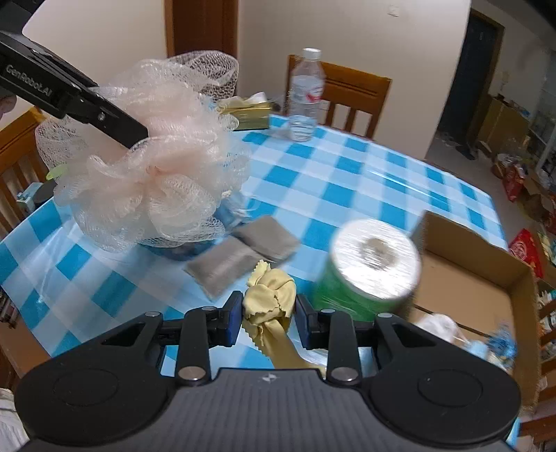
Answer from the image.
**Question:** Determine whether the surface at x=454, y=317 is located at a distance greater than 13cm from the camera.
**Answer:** yes

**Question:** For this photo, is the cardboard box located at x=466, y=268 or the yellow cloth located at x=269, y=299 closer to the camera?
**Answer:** yellow cloth

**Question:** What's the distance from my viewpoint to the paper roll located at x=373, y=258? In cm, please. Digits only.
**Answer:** 24.2

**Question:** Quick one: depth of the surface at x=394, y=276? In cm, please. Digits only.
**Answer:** 22.9

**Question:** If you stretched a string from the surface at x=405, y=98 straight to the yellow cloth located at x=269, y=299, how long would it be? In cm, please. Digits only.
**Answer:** 212.9

